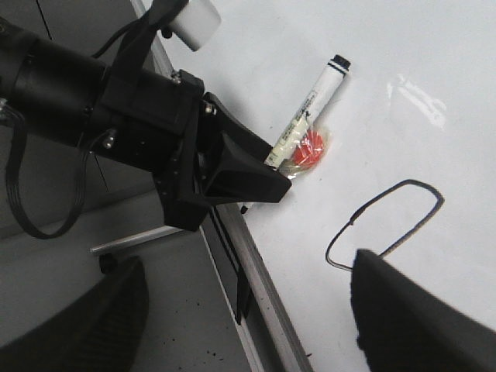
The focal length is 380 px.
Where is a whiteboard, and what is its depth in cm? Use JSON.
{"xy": [412, 111], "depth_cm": 23.5}
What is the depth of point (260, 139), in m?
0.295
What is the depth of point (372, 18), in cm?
26.7
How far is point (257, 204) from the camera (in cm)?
32.1
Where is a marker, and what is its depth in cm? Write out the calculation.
Position in the image: (336, 69)
Endpoints: (300, 108), (316, 118)
Size in pixels = √((316 − 300)² + (118 − 108)²) = 19 px
Physical size ≈ 1.4 cm
Distance = focal length × physical size / size in pixels = 380 × 1.4 / 19 = 28.0 cm
